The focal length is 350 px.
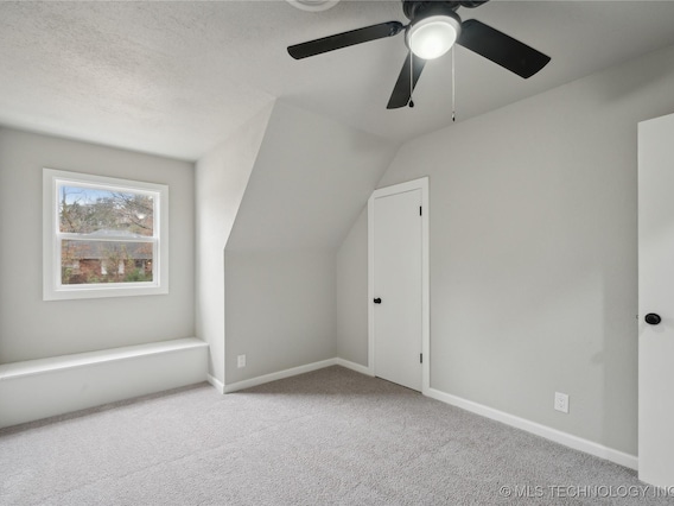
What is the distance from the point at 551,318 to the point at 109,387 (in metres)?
3.67

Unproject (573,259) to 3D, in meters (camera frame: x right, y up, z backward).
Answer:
(1.61, -0.04, -2.39)

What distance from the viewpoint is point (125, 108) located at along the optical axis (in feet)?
8.93

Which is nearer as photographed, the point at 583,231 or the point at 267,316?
the point at 583,231

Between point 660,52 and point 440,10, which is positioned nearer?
point 440,10

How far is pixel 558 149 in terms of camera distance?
2.48 meters

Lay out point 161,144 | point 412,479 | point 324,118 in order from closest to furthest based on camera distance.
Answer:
1. point 412,479
2. point 324,118
3. point 161,144

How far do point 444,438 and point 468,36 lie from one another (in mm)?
2452

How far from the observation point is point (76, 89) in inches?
95.4

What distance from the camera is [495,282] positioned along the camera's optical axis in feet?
9.22

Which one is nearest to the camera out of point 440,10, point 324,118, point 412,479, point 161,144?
point 440,10

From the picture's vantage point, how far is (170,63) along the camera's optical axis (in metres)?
2.13

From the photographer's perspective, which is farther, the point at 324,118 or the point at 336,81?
the point at 324,118

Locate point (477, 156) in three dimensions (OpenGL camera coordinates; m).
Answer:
(1.17, 0.80, -2.93)

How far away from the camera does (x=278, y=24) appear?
1.81 m

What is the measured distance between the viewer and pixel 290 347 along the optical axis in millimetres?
3902

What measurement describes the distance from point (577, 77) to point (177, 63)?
2.58 metres

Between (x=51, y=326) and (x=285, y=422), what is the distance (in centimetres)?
239

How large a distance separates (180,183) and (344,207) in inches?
75.4

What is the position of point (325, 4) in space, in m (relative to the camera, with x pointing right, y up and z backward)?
(-0.05, 1.12, -1.59)

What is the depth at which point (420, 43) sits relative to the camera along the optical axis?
1.43 m

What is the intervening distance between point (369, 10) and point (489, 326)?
2.35m

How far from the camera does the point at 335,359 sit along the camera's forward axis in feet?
14.1
